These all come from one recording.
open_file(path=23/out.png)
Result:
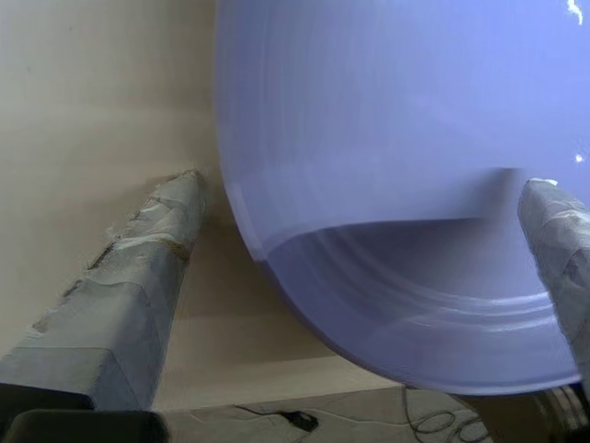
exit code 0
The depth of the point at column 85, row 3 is 4 in.
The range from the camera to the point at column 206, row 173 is 5 in.
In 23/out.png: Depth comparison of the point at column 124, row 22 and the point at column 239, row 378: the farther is the point at column 239, row 378.
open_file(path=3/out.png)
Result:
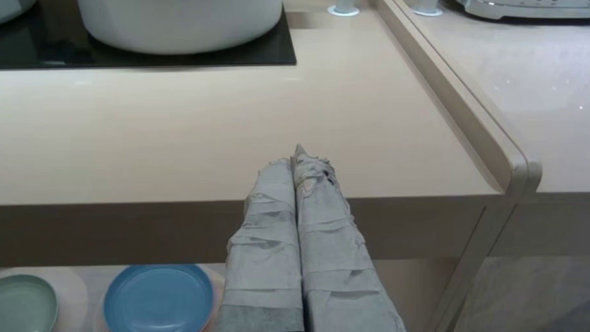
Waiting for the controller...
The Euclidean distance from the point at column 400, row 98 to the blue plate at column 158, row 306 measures 21 in.
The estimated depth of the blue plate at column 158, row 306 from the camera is 28 in.
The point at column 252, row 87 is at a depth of 21 in.
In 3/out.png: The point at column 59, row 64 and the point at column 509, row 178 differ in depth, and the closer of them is the point at column 509, row 178.
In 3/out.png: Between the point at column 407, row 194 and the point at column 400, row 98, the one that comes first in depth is the point at column 407, row 194.
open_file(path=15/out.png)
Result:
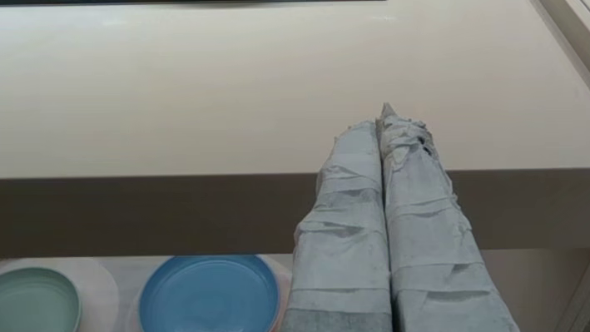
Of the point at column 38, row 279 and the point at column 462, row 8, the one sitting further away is the point at column 38, row 279.
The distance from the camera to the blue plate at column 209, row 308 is 30 in.
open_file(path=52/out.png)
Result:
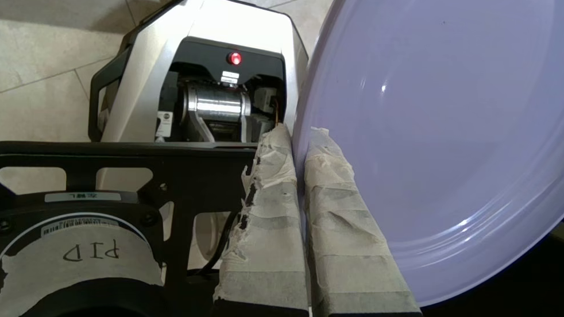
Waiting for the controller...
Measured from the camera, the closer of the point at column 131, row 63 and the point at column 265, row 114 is the point at column 131, row 63.
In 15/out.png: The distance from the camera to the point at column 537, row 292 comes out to 22 in.
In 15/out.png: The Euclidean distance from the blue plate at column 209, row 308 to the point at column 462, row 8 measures 20 in.
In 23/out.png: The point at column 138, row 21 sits 4 in from the camera.
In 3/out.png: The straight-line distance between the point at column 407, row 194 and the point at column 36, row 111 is 16 in.
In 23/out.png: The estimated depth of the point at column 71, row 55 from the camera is 4 in.
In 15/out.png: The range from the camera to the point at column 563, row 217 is 15 in.
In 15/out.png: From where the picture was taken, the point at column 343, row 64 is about 18 in away.
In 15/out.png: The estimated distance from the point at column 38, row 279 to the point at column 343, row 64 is 23 in.
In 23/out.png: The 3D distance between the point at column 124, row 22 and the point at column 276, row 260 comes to 3 in.
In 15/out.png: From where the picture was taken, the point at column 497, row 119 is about 16 in away.
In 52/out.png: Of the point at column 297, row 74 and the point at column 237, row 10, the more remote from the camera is the point at column 297, row 74.
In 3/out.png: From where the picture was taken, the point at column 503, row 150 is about 16 in away.
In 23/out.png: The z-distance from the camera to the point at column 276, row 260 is 5 in.
